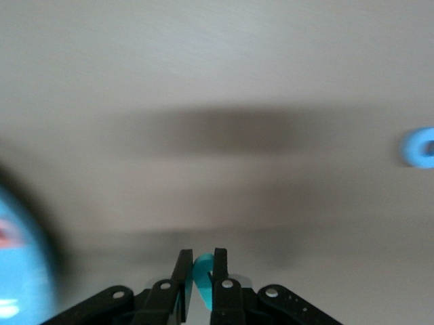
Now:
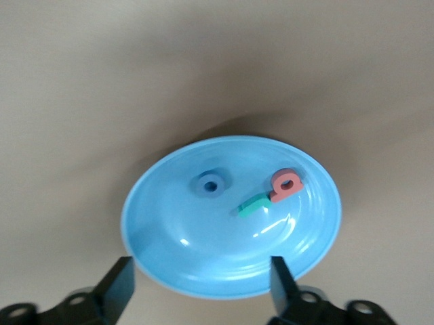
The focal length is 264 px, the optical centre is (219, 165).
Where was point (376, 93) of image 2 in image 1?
[125, 164]
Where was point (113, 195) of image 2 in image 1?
out of view
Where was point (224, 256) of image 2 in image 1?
out of view
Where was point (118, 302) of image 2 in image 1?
on the gripper
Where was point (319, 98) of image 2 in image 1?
[58, 146]
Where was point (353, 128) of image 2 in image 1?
[101, 198]
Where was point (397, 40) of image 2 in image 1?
[146, 111]
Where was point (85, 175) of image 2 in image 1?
out of view
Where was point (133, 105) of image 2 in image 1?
out of view
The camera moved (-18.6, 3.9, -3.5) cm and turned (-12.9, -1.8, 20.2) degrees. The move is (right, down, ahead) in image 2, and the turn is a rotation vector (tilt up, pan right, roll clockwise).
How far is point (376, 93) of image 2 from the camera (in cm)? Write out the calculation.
Match in image 1: (125, 164)
Lens distortion: small
Corrected for the turn = (125, 164) rotated by (12.9, 1.8, -20.2) degrees = (128, 137)
Shift in x = 128 - 376 = -248 px
Pixels from centre = 128 - 219 = -91 px
Depth = (focal length * move right - pixels from centre * move ahead) / shift = (264 * (-18.6) - (-91) * (-3.5)) / (-248) = (-4910.4 - 318.5) / (-248) = -5228.9 / (-248) = 21.1 cm
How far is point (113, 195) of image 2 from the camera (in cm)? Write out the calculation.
Match in image 1: out of view, so can't triangulate
Estimated depth ≈ 24.1 cm
